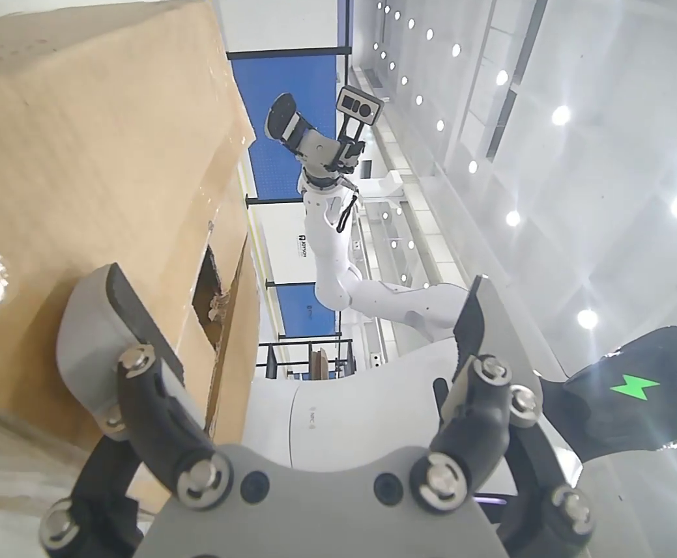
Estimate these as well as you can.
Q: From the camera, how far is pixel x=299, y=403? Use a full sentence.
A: The estimated depth of pixel x=299, y=403 from the camera is 1.9 feet.
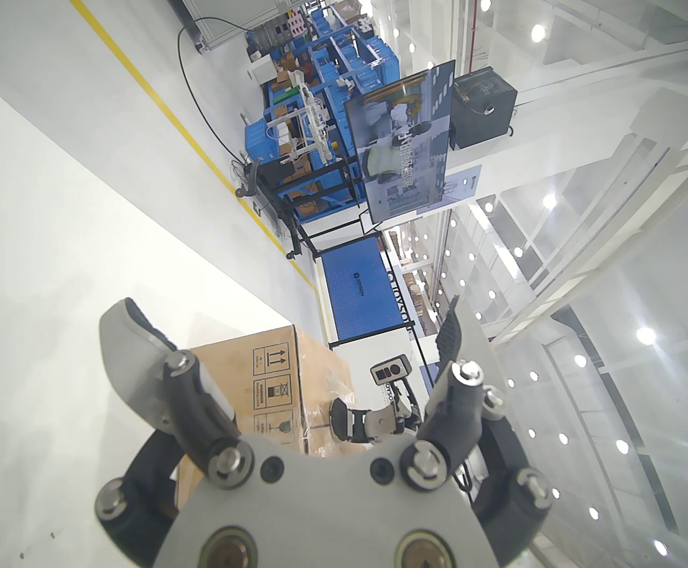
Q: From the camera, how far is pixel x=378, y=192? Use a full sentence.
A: The estimated depth of pixel x=378, y=192 from the camera is 8.6 feet.
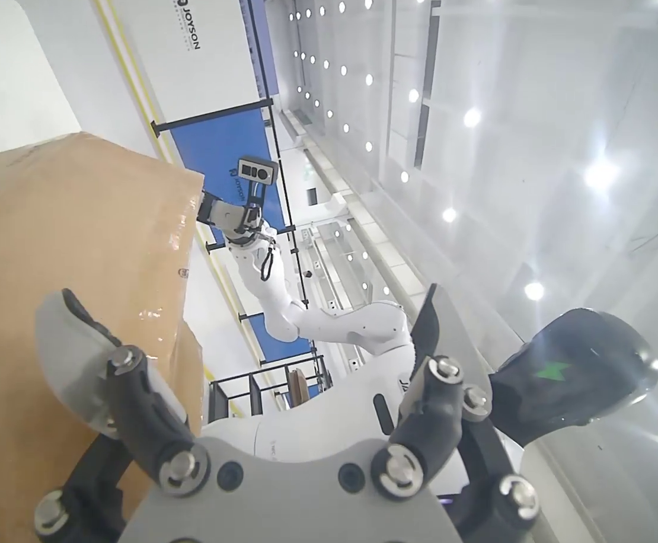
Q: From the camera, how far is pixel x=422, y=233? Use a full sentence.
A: The estimated depth of pixel x=422, y=233 from the camera is 19.6 feet.
